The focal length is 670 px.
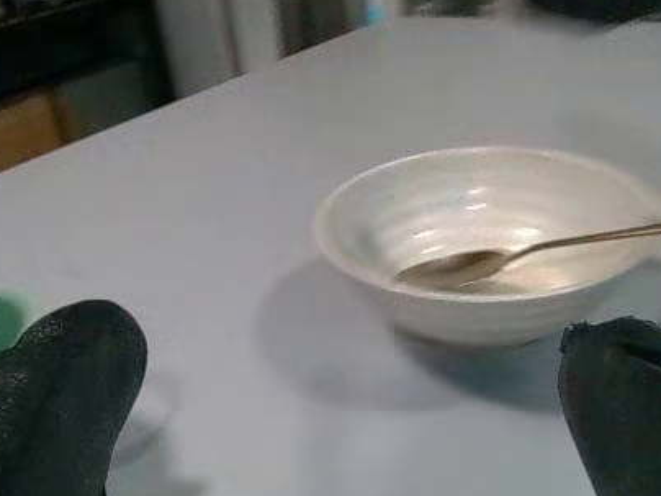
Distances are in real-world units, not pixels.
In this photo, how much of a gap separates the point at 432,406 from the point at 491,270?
9.2cm

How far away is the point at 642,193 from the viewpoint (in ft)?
1.055

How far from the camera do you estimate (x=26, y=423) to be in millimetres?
64

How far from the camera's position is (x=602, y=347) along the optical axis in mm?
91

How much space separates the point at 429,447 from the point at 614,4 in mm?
180

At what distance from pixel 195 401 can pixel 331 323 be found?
0.283 feet

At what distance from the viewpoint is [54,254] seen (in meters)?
0.477

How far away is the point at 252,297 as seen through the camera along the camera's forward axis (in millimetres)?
394

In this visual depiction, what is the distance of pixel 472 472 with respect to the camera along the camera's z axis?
10.53 inches

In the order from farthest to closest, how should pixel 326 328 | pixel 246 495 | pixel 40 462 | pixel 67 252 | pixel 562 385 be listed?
pixel 67 252 > pixel 326 328 > pixel 246 495 > pixel 562 385 > pixel 40 462

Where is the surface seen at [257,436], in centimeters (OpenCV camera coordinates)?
(-3.3, 8.6, 29.6)

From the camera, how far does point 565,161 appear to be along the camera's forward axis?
36.4 centimetres

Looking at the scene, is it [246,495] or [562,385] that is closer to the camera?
[562,385]

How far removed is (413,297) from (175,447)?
12.7 centimetres

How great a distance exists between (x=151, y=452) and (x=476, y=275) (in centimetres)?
18.9

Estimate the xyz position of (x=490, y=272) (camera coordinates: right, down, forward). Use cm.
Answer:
(8.5, 1.4, 36.0)

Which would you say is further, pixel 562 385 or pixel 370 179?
pixel 370 179

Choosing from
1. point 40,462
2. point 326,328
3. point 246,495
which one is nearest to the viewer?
point 40,462

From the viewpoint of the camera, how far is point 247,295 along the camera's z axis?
1.301ft

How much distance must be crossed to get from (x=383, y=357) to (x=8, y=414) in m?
0.279

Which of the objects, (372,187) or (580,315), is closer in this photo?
(580,315)

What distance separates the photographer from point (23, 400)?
66 mm

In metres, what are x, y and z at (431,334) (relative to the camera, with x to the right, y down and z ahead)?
(0.045, 0.040, 0.303)
